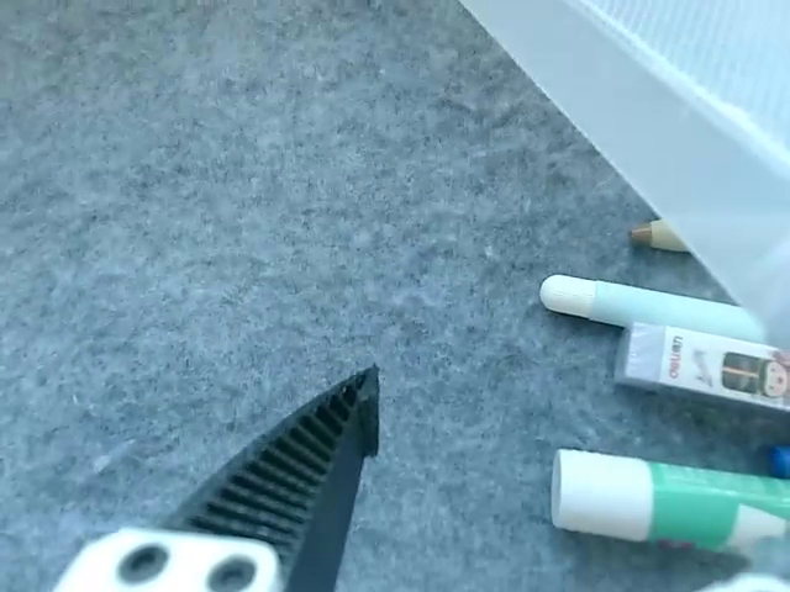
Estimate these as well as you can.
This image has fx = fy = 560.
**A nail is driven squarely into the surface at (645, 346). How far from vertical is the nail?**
approximately 2 degrees

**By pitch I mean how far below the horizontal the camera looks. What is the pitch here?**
approximately 69 degrees

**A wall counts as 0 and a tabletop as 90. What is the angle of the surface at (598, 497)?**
approximately 84 degrees

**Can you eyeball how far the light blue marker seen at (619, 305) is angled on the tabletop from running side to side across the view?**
approximately 14 degrees

